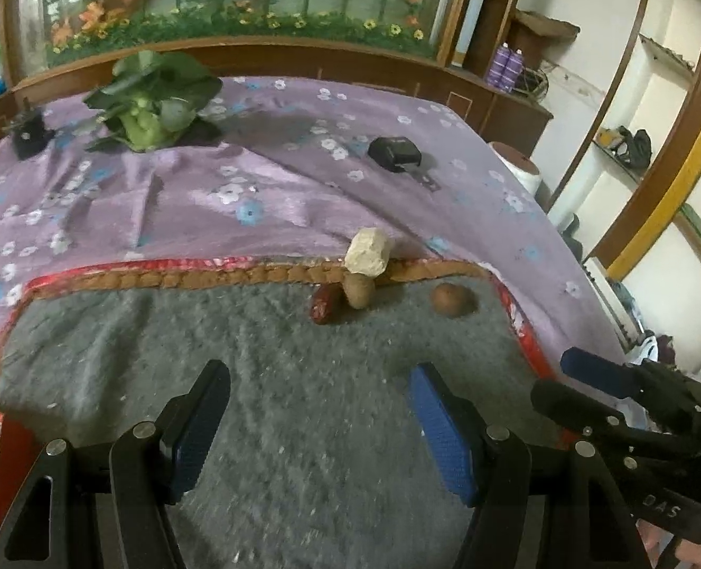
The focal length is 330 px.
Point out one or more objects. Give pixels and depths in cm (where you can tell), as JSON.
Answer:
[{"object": "pale chunk", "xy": [368, 253], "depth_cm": 21.2}, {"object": "small black cup", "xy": [27, 133]}, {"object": "brown round fruit", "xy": [451, 301], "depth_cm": 21.6}, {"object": "purple flowered cloth", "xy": [217, 180], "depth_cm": 27.3}, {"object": "red date", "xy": [325, 303], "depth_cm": 19.3}, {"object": "grey mat", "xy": [270, 418], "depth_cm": 15.8}]

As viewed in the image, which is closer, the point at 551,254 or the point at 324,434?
the point at 324,434

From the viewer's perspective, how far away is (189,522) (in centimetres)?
11.1

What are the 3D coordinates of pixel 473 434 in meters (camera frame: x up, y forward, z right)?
(-0.040, 0.077, 0.034)

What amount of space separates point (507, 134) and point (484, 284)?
1.42m

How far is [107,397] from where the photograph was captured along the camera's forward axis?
135 millimetres

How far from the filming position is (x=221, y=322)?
0.18 m

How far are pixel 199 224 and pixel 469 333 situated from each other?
0.22m

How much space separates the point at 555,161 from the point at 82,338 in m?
1.74

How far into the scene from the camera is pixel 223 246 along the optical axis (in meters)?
0.22

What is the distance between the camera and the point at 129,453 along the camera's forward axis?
2.28 inches

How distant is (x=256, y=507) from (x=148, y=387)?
0.09 metres

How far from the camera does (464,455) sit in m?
0.07

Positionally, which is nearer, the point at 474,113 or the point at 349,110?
the point at 349,110

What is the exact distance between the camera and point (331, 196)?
0.852 feet

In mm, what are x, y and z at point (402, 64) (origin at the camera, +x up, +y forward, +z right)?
(892, 1098, 232)

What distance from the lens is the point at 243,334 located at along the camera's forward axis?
0.18 meters

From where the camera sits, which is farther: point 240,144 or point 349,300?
point 240,144
